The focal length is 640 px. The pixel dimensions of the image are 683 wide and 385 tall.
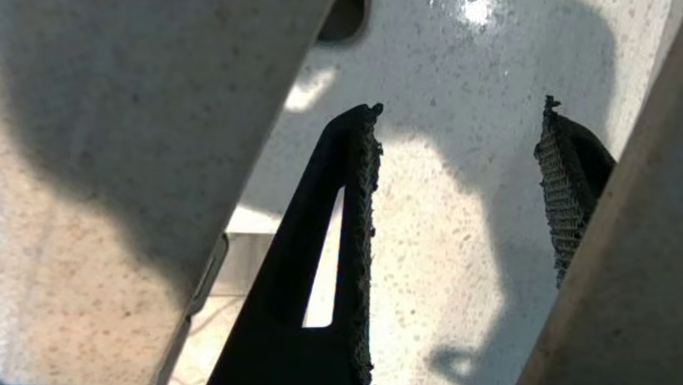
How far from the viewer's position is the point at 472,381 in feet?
1.313

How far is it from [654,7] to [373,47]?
15.0 cm

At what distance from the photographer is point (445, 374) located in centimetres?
39.7

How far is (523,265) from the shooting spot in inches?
14.55

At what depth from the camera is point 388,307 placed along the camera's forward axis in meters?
0.374

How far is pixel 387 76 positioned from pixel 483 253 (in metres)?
0.119

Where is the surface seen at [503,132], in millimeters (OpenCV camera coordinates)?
(87, -32, 336)

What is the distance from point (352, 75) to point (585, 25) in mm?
123

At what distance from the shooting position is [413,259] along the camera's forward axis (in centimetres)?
36.2

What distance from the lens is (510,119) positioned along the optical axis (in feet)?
1.095

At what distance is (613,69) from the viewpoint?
328mm

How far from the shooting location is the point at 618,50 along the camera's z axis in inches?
12.78

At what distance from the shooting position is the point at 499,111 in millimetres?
331

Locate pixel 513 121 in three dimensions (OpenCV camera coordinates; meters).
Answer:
(0.092, -0.038, 0.334)

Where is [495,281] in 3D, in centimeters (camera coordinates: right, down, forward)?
(9.0, 5.2, 37.3)
